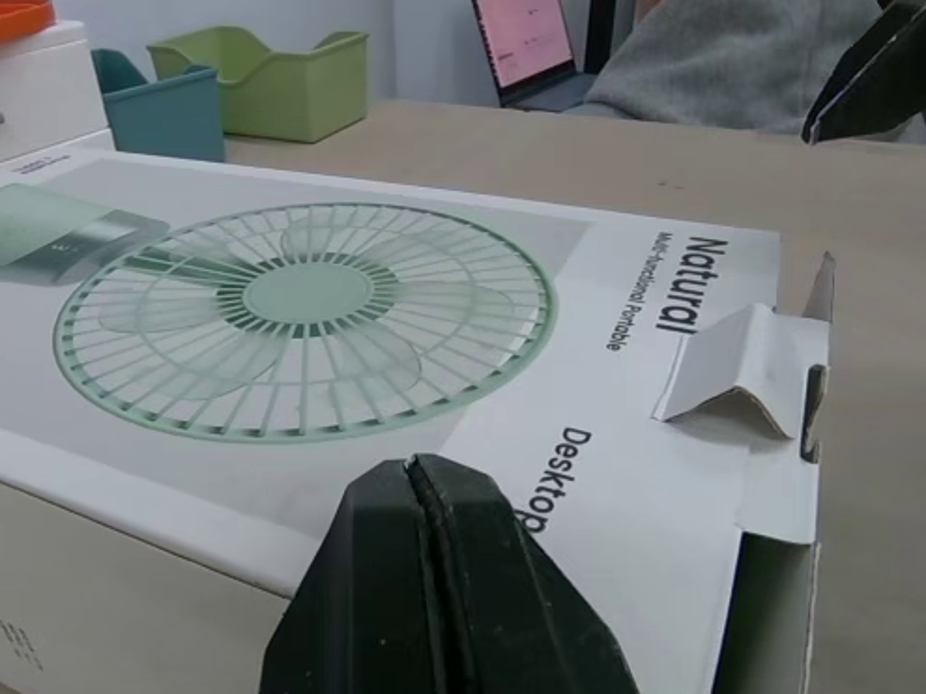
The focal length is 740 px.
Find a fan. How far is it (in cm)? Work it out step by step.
Position in the image: (339, 318)
Endpoints: (56, 352), (552, 293)
Apparent span = sqrt((552 - 56)^2 + (352 - 293)^2) = 499 px
Real span: about 10.8 cm
Distance from the camera = focal length * real span / apparent span = 740 * 10.8 / 499 = 16.0 cm
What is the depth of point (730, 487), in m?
0.114
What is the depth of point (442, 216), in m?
0.204
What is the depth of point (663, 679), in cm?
8.8
